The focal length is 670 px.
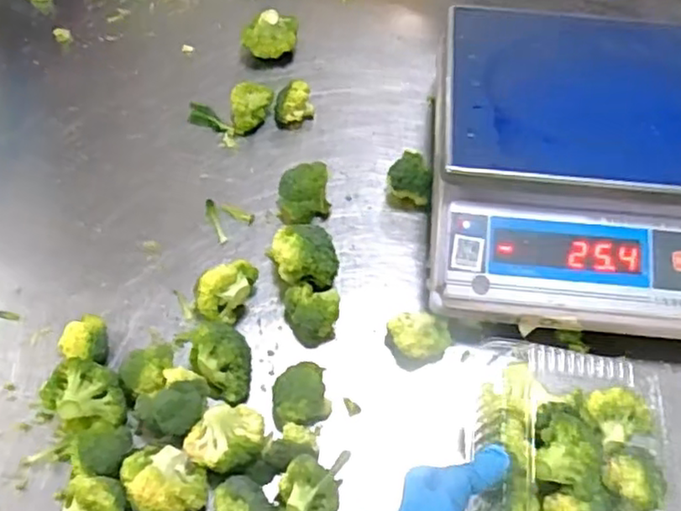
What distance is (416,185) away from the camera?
2.058ft

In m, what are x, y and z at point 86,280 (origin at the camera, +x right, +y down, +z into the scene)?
(-0.226, 0.022, 0.598)

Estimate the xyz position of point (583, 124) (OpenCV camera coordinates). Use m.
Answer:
(0.205, -0.110, 0.568)

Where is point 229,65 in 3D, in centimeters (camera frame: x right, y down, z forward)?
(-12.3, -21.2, 74.8)

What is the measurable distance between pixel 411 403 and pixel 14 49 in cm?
58.1

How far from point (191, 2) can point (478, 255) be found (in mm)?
481

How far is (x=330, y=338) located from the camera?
1.885ft

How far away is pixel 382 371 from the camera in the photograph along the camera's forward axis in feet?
1.862

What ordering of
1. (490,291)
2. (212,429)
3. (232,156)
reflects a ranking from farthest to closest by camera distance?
(232,156) > (490,291) > (212,429)

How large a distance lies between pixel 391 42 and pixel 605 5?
0.273m

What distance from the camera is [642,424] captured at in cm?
47.0

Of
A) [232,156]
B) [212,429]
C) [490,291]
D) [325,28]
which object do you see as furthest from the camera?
[325,28]

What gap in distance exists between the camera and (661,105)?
57.3 cm

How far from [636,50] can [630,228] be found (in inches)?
6.27

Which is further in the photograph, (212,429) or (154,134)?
(154,134)

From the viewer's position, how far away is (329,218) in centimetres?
64.0

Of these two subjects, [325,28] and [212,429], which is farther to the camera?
[325,28]

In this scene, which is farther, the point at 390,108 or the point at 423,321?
the point at 390,108

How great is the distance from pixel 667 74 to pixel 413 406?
35.8 centimetres

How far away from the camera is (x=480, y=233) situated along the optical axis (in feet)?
1.817

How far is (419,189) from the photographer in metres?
0.629

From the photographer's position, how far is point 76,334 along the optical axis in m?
0.531

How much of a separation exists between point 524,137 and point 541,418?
0.237 metres
